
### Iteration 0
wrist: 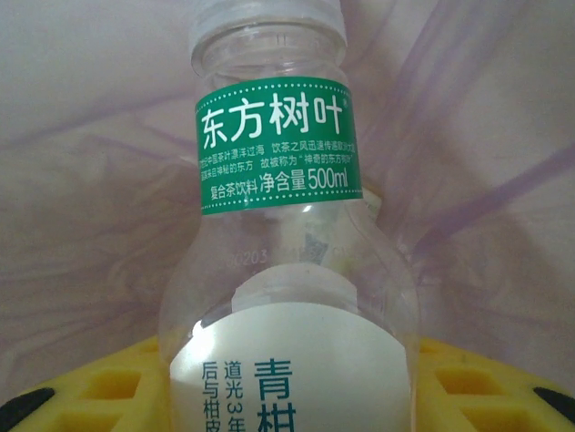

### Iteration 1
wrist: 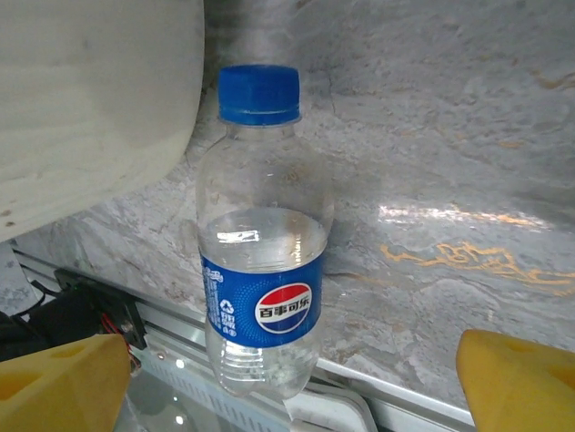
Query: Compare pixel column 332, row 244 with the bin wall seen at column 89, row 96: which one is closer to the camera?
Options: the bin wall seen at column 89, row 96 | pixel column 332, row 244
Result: the bin wall seen at column 89, row 96
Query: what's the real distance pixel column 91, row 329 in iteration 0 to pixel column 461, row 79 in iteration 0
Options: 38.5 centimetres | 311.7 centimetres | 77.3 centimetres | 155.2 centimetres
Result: 38.5 centimetres
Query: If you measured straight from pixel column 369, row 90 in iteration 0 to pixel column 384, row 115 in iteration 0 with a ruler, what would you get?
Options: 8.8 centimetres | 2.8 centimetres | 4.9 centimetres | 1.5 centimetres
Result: 2.8 centimetres
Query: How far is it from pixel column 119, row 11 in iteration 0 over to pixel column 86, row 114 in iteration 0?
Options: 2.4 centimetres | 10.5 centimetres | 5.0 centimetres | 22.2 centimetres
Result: 10.5 centimetres
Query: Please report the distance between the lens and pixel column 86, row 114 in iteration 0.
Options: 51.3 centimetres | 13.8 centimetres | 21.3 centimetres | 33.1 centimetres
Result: 33.1 centimetres
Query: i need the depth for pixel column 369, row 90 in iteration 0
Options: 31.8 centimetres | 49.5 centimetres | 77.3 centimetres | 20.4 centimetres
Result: 31.8 centimetres
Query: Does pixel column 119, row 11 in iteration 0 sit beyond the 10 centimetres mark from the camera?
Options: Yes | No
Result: Yes
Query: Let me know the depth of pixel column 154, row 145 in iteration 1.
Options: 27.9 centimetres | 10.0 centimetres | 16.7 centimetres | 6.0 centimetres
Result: 16.7 centimetres
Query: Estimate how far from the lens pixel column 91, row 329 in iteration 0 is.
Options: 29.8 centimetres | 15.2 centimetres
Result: 29.8 centimetres
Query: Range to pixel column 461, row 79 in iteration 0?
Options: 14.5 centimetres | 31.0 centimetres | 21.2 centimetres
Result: 31.0 centimetres
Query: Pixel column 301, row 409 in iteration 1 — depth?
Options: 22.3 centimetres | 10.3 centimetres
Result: 22.3 centimetres
